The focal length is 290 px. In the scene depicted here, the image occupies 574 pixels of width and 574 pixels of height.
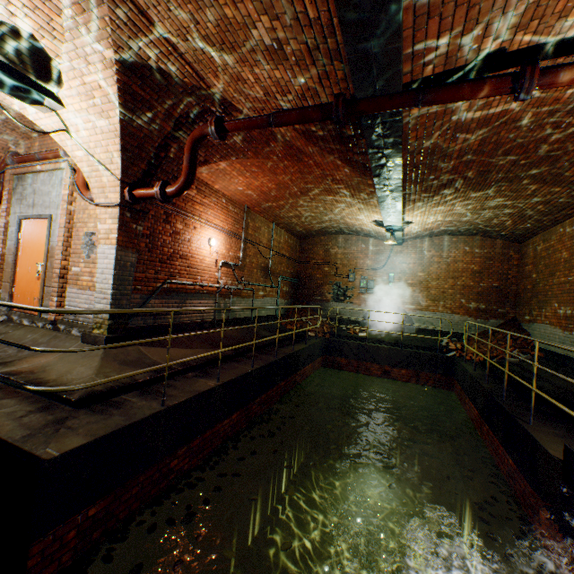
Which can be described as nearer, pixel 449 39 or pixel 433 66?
pixel 449 39

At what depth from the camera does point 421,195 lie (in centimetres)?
756

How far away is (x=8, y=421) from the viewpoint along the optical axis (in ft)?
10.3

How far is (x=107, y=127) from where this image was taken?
4.61m

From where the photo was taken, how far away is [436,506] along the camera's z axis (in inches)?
354

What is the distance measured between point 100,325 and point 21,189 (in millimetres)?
4261

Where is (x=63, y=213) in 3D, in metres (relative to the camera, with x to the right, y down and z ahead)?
(-4.63, -1.51, 5.94)

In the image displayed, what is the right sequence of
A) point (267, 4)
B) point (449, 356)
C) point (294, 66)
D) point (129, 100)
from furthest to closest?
point (449, 356), point (129, 100), point (294, 66), point (267, 4)

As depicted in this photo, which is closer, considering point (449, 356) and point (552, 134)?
point (552, 134)

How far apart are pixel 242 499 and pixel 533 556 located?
4.98m

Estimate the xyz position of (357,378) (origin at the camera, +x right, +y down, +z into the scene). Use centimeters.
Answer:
(276, 360, 1123)

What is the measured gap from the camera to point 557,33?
3.12 meters

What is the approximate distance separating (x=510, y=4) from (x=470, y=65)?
2.26ft

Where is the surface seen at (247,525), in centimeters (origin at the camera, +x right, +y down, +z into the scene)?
(-91, 541, 652)

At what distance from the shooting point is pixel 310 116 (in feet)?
13.2

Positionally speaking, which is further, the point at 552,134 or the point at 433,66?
the point at 552,134

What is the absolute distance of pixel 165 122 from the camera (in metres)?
4.88

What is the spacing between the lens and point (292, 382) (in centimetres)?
870

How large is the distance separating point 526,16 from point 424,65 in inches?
37.4

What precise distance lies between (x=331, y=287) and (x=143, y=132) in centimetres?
1068

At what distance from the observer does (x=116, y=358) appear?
5.03m

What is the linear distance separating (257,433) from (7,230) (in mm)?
7607

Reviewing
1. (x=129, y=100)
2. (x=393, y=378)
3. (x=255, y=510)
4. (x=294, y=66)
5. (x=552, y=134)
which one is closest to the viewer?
(x=294, y=66)
